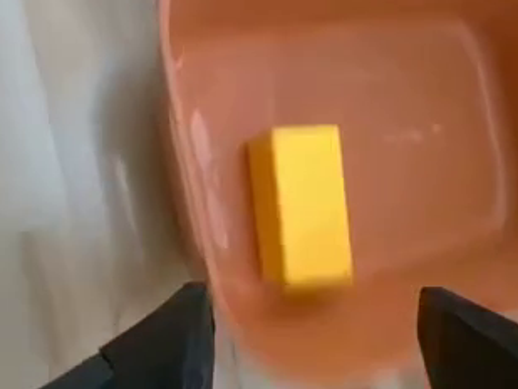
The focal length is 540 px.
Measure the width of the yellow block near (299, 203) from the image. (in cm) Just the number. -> 3.9
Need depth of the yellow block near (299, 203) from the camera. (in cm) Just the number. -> 22.0
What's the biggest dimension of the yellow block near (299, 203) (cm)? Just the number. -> 6.9
